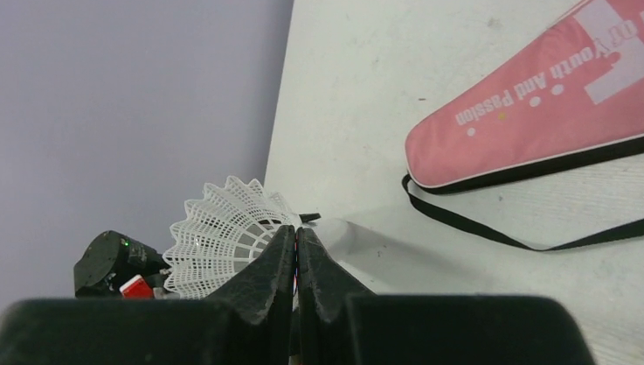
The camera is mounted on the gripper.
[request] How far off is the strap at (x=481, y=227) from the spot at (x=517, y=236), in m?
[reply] Roughly 0.043 m.
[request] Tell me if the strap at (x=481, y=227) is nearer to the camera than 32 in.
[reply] yes
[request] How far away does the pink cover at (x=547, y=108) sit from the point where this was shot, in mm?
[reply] Close to 418 mm.
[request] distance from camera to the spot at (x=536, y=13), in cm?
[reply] About 44.9 cm.
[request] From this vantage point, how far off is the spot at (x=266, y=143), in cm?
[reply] I'd estimate 88.7 cm.
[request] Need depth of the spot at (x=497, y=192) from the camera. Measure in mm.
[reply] Somewhere near 459 mm.
